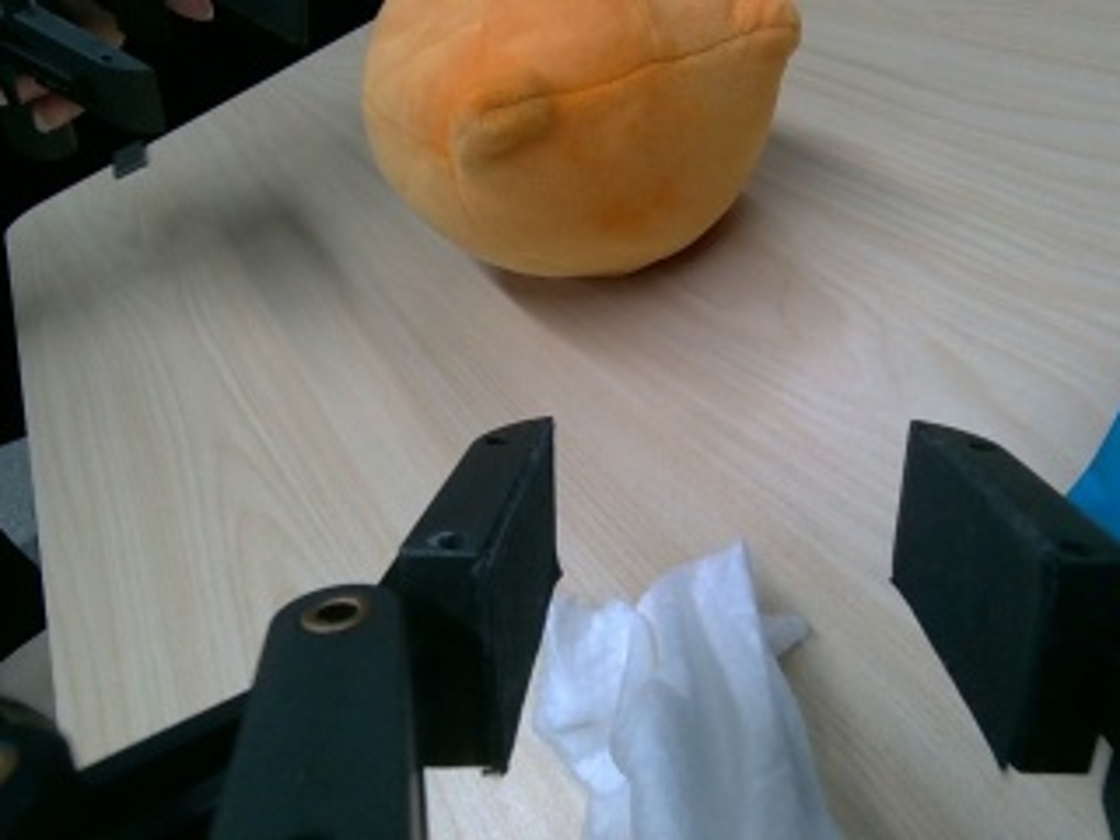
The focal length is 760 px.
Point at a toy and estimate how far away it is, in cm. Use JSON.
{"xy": [568, 113], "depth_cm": 20.1}
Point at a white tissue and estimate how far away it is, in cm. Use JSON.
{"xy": [666, 712], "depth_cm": 13.9}
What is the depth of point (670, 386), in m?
0.23
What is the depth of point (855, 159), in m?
0.28
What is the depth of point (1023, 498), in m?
0.08
